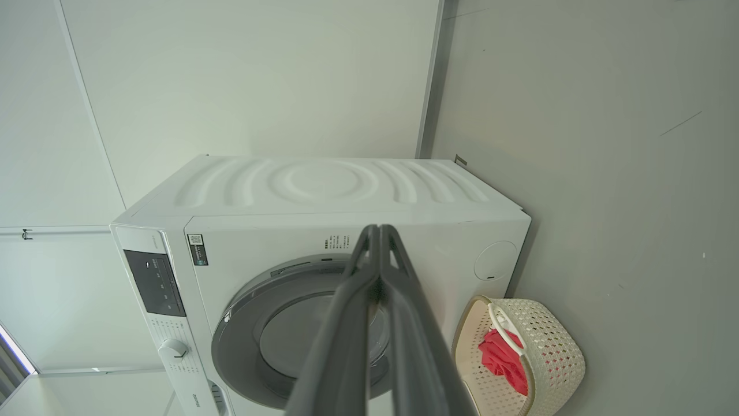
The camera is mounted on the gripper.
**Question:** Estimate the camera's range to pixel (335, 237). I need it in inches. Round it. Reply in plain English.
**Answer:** From the viewpoint of this photo, pixel (335, 237) is 20 inches away.

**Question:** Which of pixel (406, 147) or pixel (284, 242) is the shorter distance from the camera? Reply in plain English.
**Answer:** Comparing how far pixel (406, 147) and pixel (284, 242) are from the camera, the nearer is pixel (284, 242).

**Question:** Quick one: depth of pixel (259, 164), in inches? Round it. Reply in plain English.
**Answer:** The distance from the camera to pixel (259, 164) is 29 inches.

